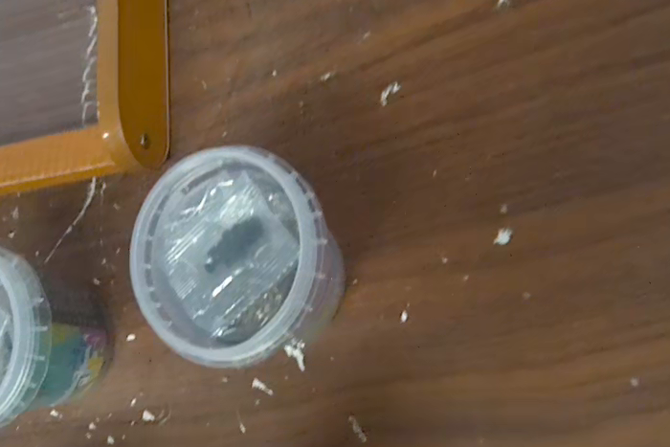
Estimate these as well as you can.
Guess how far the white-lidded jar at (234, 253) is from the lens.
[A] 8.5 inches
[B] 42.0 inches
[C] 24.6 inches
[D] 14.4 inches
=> [A]
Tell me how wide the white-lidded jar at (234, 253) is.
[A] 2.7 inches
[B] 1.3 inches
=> [A]
